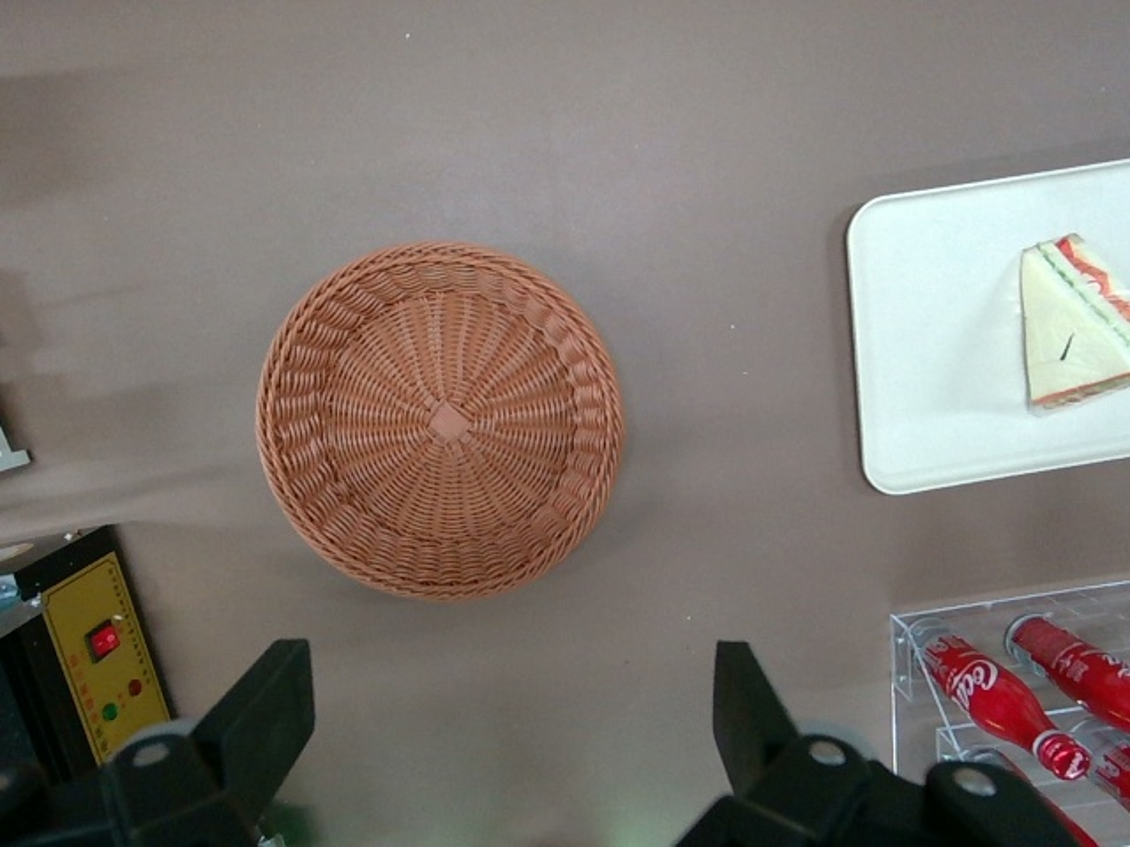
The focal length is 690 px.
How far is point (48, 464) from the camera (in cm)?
59.1
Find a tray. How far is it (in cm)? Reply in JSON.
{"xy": [947, 419], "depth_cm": 61.9}
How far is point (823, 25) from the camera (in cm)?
55.4
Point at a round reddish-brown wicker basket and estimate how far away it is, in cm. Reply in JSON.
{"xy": [442, 415], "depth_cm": 58.7}
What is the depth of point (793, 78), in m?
0.560
